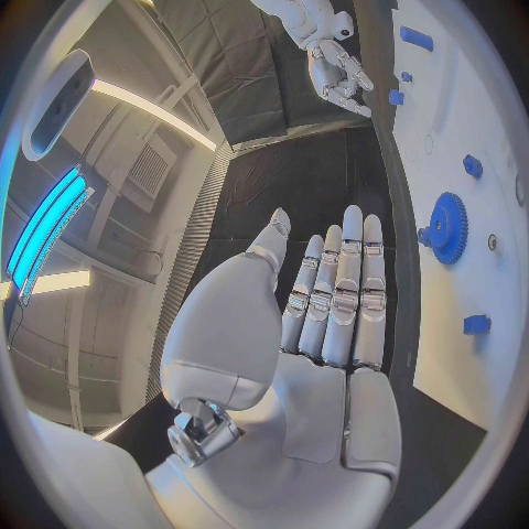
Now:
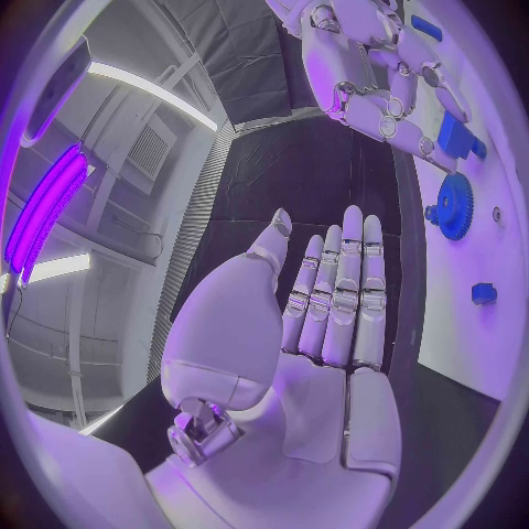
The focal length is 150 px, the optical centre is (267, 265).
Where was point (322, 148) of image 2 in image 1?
[317, 165]
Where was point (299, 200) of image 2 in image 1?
[296, 218]
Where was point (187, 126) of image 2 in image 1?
[187, 146]
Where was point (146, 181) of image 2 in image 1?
[146, 199]
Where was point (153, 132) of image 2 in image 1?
[154, 152]
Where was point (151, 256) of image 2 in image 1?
[151, 274]
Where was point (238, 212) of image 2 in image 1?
[236, 231]
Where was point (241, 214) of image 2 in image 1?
[240, 233]
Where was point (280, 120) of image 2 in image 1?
[276, 140]
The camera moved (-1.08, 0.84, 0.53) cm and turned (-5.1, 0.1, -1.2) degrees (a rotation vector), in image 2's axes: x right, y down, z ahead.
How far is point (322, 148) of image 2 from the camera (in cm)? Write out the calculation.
Same point in image 1: (317, 165)
Lens distortion: too large to triangulate
Estimated depth ~ 81.3 cm
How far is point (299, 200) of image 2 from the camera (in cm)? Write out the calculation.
Same point in image 1: (296, 218)
Lens distortion: too large to triangulate
Estimated depth ~ 82.8 cm
